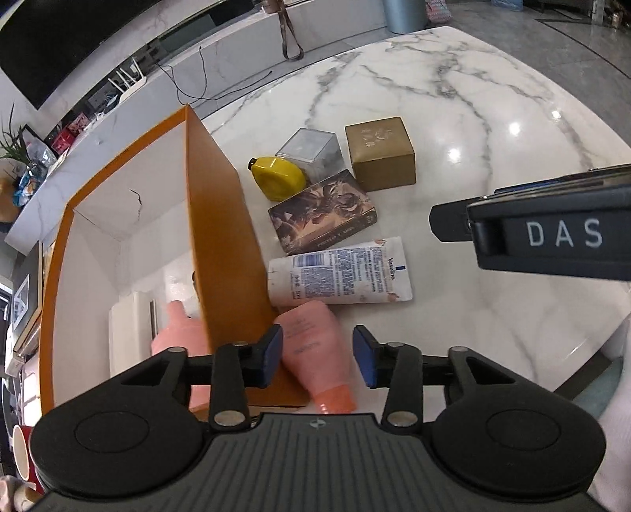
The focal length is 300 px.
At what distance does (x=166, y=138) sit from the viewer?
0.29 meters

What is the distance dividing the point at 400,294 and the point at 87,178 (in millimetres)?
2024

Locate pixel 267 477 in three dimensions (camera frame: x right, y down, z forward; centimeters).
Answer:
(-0.9, 3.9, 4.3)

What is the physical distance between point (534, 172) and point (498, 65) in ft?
0.84

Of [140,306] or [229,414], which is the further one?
[140,306]

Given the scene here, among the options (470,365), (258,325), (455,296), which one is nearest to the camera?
(470,365)

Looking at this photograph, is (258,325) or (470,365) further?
(258,325)

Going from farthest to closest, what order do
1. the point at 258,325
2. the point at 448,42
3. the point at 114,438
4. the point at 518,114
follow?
the point at 448,42, the point at 518,114, the point at 258,325, the point at 114,438

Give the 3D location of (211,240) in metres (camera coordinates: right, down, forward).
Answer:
(-0.068, -0.015, 0.181)

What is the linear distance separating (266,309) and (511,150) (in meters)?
0.30

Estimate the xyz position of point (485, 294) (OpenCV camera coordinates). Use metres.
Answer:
(0.136, 0.024, 0.209)

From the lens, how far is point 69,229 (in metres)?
0.27

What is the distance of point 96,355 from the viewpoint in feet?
0.81

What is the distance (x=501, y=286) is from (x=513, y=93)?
0.993ft

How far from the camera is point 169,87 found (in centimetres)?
124.1

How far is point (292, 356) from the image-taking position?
7.54 inches

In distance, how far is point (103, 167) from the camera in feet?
0.90

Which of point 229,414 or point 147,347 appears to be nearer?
point 229,414

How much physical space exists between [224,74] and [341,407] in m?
1.69

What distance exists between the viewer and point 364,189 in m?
0.28

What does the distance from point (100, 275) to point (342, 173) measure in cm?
32.3

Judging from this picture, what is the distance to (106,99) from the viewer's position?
4.148 feet

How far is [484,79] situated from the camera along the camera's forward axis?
1.057 feet
